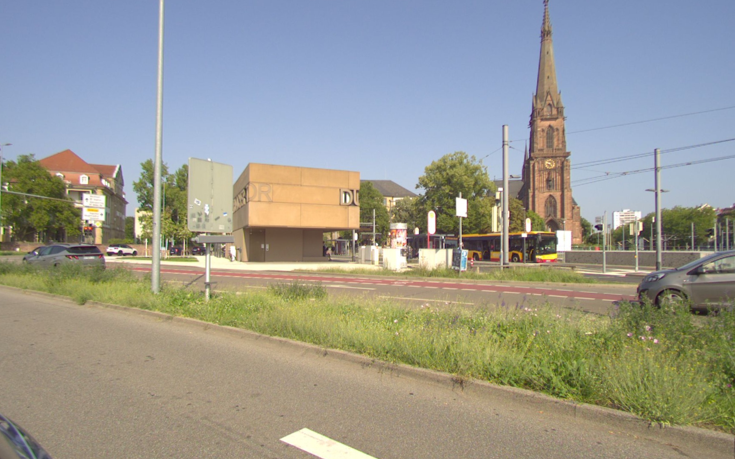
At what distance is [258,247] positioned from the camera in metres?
36.0

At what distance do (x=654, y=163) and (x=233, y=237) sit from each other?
25317 mm

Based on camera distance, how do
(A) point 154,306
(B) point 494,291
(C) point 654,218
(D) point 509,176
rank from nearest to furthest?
(A) point 154,306
(B) point 494,291
(D) point 509,176
(C) point 654,218

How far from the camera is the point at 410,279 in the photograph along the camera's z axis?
18.5 meters

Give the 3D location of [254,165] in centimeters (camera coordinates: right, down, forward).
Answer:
(-868, -481, 3259)

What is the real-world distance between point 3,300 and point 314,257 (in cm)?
2722

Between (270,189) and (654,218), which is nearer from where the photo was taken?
(654,218)

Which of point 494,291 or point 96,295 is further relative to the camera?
point 494,291

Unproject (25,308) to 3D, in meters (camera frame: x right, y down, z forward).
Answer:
(-8.29, 1.84, 10.23)

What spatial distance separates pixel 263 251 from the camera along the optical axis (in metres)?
36.1

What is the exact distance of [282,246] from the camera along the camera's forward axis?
36.7m

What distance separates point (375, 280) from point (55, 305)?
11770 millimetres

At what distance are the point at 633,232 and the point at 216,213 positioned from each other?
27.6m

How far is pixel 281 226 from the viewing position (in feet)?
109

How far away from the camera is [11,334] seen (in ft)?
22.8

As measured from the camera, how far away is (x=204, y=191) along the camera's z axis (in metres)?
9.71

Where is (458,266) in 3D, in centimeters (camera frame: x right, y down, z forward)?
(385, 153, 1816)

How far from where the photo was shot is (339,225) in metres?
35.1

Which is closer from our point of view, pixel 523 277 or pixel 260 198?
pixel 523 277

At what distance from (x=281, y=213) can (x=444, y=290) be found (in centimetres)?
2130

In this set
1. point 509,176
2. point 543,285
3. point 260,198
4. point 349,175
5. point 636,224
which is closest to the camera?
point 543,285

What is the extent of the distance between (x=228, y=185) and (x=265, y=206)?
23.0 metres

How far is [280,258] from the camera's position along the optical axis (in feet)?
120
